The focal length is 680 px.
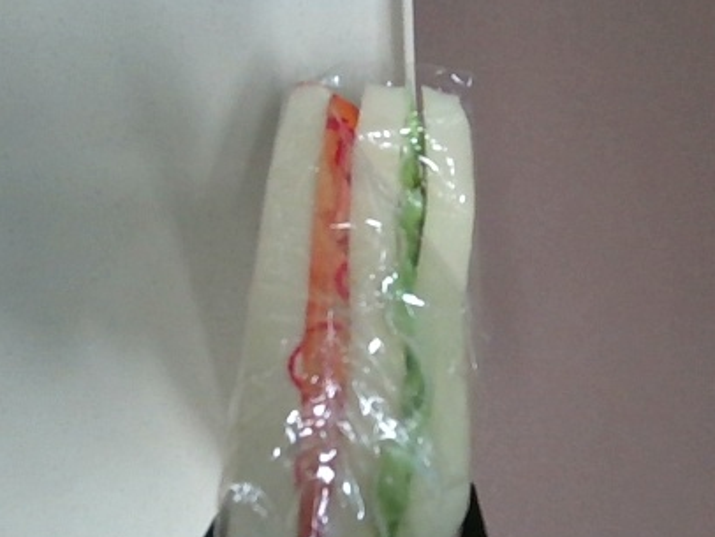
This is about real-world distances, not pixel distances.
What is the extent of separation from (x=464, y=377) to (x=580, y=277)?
118 mm

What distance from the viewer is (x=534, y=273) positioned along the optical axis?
245 mm

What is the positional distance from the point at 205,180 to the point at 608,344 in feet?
0.520

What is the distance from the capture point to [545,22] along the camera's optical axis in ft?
0.778

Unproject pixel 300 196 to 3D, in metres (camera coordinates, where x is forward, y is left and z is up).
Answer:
(0.165, 0.014, 0.017)

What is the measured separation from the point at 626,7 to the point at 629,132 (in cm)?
4.5

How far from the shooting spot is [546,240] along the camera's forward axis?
0.245 meters

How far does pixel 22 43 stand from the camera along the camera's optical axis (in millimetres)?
211

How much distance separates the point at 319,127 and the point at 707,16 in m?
0.168

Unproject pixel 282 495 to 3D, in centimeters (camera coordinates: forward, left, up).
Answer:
(13.0, 1.4, -4.4)

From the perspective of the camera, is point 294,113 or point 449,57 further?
point 449,57

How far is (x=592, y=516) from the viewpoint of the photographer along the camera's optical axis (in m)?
0.259

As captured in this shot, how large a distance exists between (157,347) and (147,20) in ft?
0.340

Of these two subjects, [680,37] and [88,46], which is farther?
[680,37]

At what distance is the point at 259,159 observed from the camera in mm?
225

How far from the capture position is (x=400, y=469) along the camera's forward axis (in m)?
0.134

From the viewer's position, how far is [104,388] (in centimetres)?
22.4

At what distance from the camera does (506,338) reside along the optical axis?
24.6 centimetres

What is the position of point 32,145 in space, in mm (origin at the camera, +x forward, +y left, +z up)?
(214, 99, 38)

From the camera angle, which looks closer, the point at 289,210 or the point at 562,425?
the point at 289,210

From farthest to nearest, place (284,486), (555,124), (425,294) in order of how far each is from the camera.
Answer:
(555,124), (425,294), (284,486)

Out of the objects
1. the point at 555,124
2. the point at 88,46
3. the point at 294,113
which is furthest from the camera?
the point at 555,124

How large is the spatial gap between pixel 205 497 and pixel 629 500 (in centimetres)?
16.3
